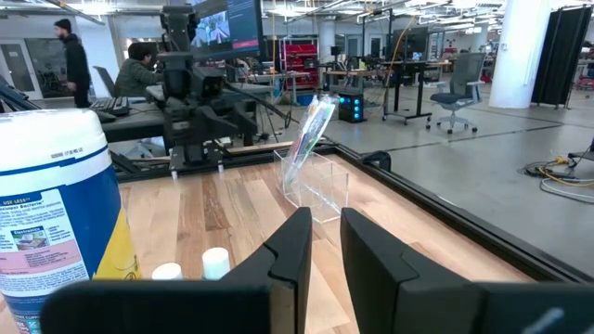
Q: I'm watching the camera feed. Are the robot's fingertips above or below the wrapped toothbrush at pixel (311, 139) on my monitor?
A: Below.
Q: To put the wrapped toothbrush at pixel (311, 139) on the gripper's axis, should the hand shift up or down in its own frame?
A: Down.
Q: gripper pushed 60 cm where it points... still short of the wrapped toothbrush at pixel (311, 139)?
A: No.
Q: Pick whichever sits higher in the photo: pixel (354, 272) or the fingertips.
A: The fingertips.
